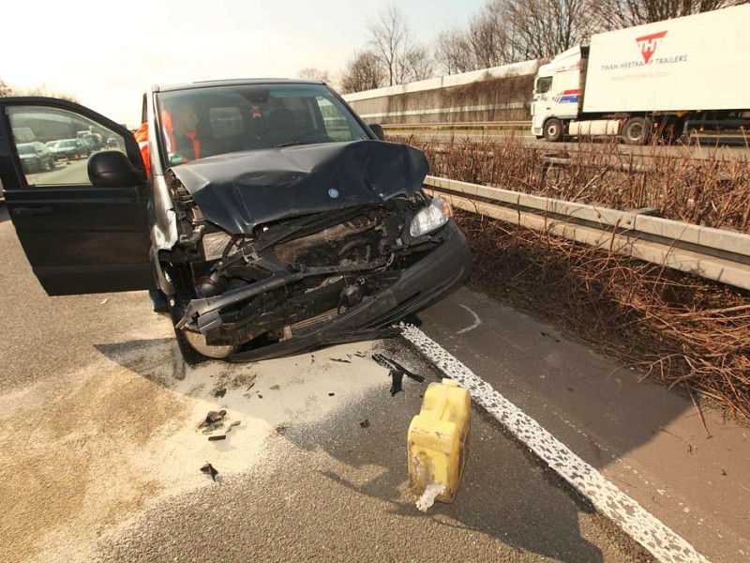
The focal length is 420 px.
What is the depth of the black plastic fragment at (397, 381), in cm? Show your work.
Edges: (393, 369), (394, 396)
Real span ≈ 17.9 cm
Span in pixels = √((394 - 393)² + (396 - 369)²) = 27 px
Depth = focal length · real span / span in pixels = 420 · 17.9 / 27 = 278.4 cm
